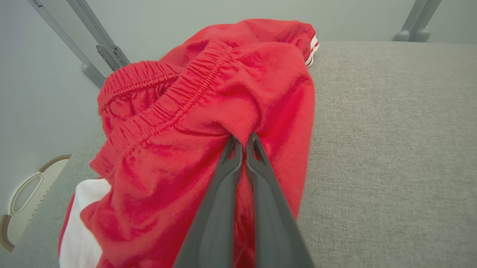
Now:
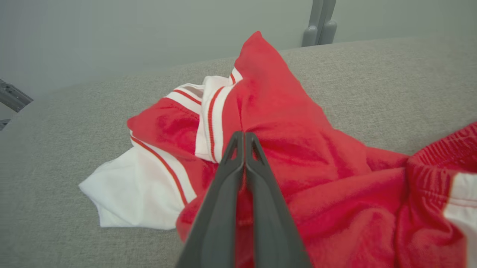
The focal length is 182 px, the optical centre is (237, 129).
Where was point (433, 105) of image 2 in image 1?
out of view
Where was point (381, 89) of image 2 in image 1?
out of view
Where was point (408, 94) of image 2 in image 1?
out of view
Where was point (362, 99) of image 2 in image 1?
out of view
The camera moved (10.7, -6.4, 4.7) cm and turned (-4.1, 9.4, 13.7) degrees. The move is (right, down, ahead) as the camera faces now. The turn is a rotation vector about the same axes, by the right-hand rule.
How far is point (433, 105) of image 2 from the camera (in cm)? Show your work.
In image 1: out of view, so can't triangulate
Depth: about 18.5 cm
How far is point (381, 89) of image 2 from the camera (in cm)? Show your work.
In image 1: out of view, so can't triangulate
Depth: about 19.1 cm
